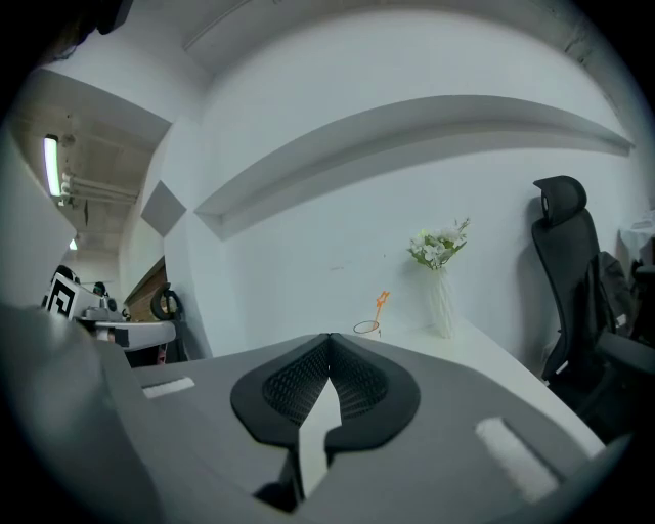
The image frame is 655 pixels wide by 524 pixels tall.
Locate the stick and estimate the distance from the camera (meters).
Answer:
(380, 304), 0.509 meters

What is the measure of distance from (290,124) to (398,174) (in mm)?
420

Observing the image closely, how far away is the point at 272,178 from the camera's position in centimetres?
59.9

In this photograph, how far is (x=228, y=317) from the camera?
0.66 m

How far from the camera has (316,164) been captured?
572mm

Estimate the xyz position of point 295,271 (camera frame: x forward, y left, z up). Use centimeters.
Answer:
(60.6, 13.3, -4.8)

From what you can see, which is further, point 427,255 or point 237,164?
point 237,164

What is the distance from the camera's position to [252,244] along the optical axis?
672 millimetres

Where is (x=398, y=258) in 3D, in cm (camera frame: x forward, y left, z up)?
(49.3, -23.5, 0.4)

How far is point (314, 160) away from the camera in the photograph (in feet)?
1.83

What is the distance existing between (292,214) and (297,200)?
6.2 cm

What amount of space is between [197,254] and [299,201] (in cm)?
53.6

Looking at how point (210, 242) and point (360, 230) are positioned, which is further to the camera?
point (210, 242)

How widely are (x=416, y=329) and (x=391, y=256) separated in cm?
27.2

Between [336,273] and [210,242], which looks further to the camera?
[210,242]

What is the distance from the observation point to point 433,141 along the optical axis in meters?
0.44

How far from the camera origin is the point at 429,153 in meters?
0.45

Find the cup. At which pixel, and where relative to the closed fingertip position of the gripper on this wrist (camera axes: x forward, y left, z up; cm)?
(365,329), offset (32.4, -11.7, -15.4)

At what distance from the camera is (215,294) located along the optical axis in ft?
2.07
